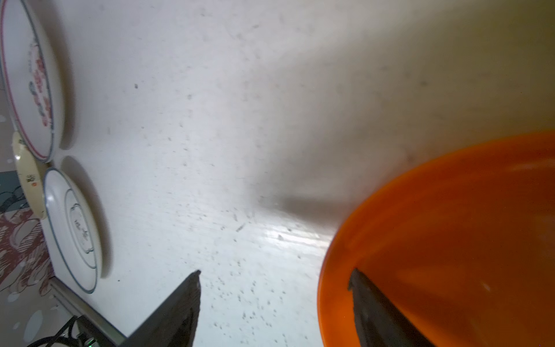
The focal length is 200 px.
Q1. I need the approach-axis distance from the fingertips to the plate seen at (70, 216). In centimeters, please.
A1. about 18.8 centimeters

Q2. need to line the fingers up with the plate seen at (70, 216), which way, left or right?
A2. left

